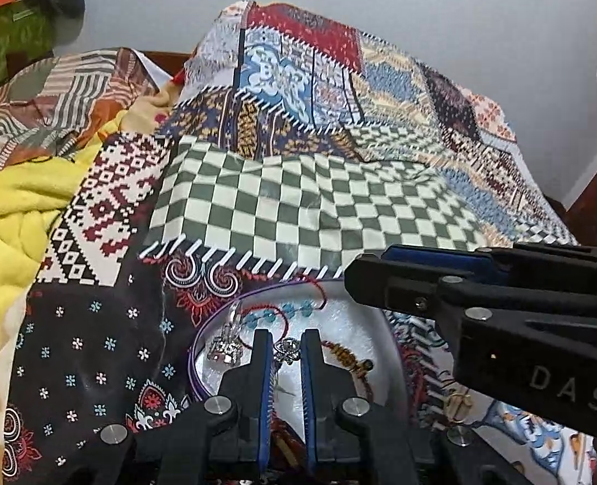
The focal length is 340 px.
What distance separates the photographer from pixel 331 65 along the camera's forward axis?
0.550m

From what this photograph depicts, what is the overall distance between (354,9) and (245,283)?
137.6 centimetres

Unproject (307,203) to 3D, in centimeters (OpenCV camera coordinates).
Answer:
(0.6, -2.7, 23.4)

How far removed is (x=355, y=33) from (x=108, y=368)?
757mm

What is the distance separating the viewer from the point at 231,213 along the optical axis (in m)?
0.206

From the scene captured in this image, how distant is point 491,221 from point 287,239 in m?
0.216

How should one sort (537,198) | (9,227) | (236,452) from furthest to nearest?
(537,198), (9,227), (236,452)

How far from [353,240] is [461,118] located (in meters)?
0.571

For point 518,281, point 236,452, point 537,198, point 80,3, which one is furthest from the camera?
point 80,3

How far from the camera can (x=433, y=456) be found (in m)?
0.061

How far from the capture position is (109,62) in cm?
66.9

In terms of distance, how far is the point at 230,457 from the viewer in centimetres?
6.3

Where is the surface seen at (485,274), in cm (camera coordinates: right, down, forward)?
(7.7, 1.2, 12.3)

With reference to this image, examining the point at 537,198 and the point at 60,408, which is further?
the point at 537,198

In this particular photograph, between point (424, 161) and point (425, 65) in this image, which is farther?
point (425, 65)

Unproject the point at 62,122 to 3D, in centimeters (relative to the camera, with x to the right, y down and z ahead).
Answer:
(-50.5, -26.6, 56.7)

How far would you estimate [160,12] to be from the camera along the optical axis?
1.078m

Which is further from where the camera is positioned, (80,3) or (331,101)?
(80,3)

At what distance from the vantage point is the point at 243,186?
0.217 m

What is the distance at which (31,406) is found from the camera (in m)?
0.123

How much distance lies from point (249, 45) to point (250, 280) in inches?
16.71

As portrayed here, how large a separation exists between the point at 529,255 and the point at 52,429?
240 millimetres

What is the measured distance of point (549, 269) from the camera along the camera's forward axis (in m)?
0.111
